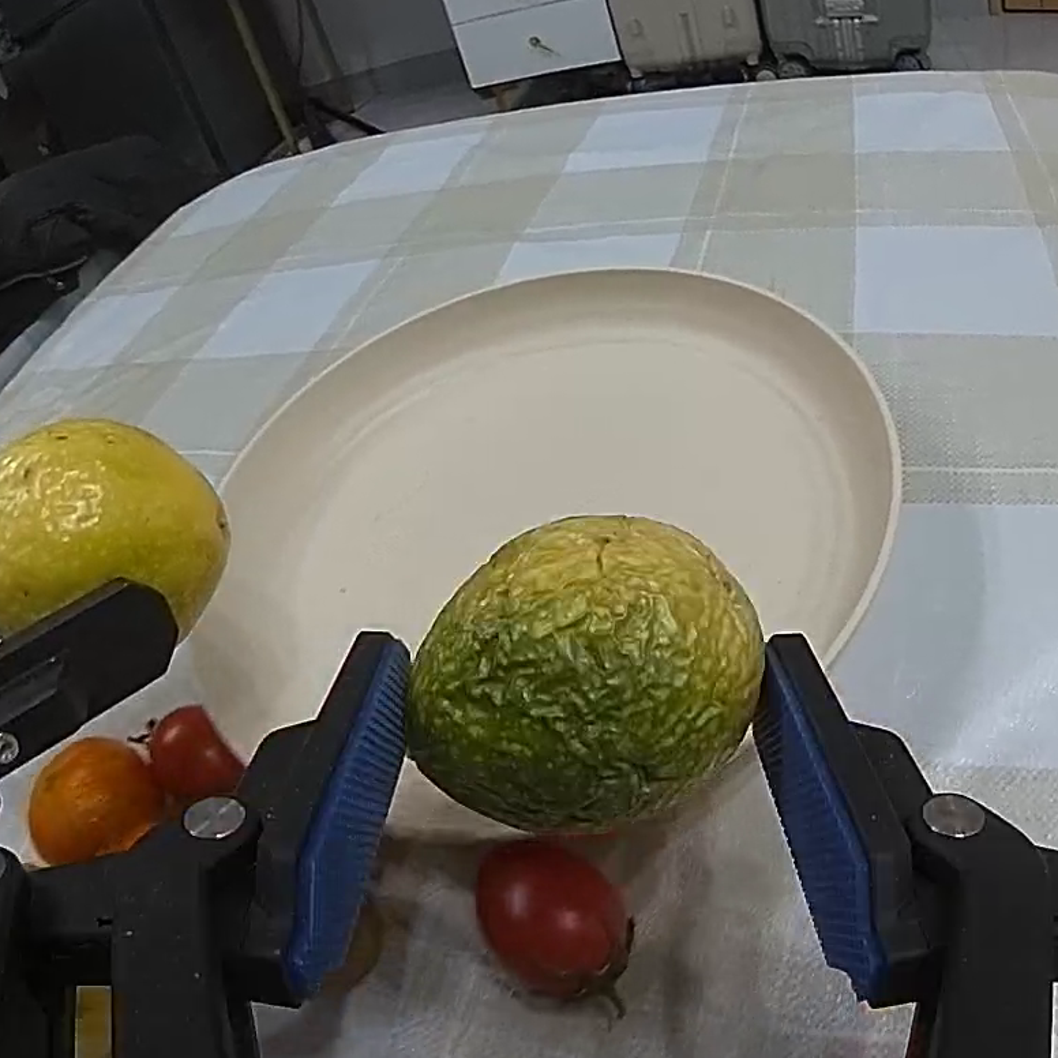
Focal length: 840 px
(1) With the gripper opened to 0.9 inches, will the green-yellow wrinkled fruit located at (x=591, y=675) fit between the fingers? Return a boolean.
Solution: false
(2) Distance from the green-yellow wrinkled fruit located at (x=591, y=675) to the cherry tomato located at (x=552, y=915)? Round it. Don't use digits.
Solution: three inches
